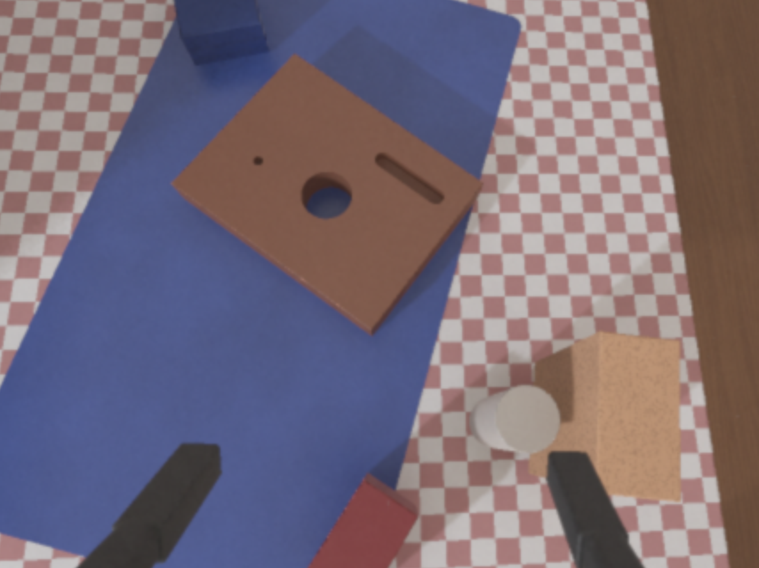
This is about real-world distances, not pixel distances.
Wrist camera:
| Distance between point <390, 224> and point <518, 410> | 13.5 cm |
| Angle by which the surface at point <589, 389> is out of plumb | 0° |
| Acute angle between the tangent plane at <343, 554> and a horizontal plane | 0° |
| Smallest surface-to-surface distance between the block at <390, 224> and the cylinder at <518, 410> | 7.1 cm |
